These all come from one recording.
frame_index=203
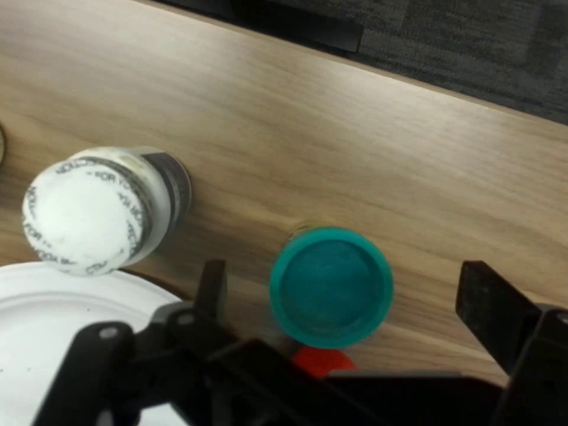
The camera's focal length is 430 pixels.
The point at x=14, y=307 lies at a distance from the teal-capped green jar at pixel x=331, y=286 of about 163 millimeters.
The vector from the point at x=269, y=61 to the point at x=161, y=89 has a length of 55 millimeters.
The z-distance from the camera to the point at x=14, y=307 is 217 millimeters.
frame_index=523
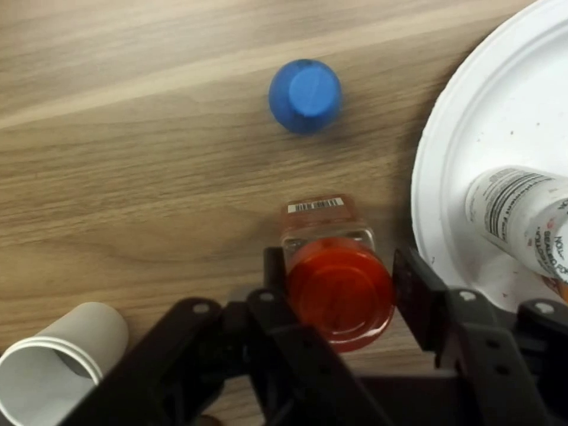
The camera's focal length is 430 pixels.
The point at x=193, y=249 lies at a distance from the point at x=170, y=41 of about 126 millimeters.
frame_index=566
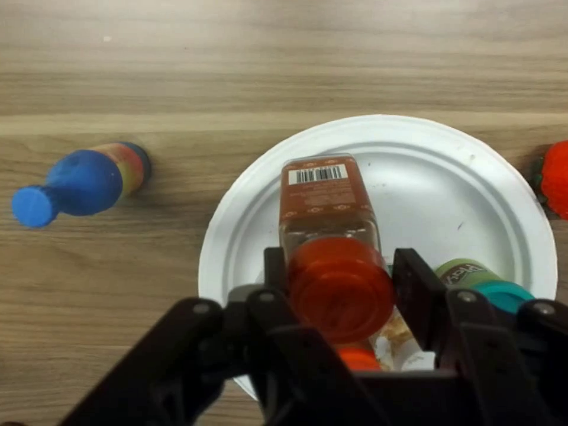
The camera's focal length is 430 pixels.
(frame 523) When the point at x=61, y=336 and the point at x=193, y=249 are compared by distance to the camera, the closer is the point at x=61, y=336.
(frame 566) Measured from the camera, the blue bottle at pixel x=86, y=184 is 197 millimeters away.
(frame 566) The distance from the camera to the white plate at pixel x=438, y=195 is 275 millimeters.
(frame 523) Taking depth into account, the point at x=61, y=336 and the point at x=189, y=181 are 114 millimeters apart.
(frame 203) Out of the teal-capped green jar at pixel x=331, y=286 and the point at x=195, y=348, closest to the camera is the point at x=195, y=348.
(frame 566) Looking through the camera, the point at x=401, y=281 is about 161 millimeters away.
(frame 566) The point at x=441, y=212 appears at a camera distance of 278 millimeters.
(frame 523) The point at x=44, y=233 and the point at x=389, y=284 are 226 millimeters apart.
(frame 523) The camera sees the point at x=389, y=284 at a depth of 165 millimeters.
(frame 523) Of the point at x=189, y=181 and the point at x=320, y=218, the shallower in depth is the point at x=320, y=218.
